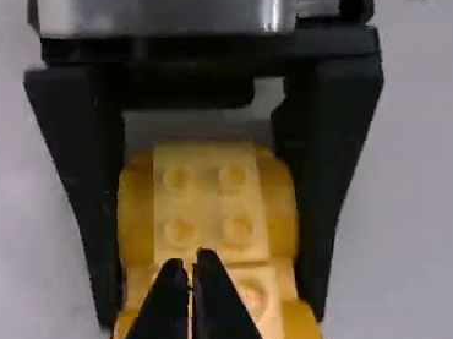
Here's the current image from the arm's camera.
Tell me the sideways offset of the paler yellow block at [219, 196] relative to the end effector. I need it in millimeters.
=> Maybe 9 millimetres right.
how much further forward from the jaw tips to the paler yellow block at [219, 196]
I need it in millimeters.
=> Still 45 millimetres.
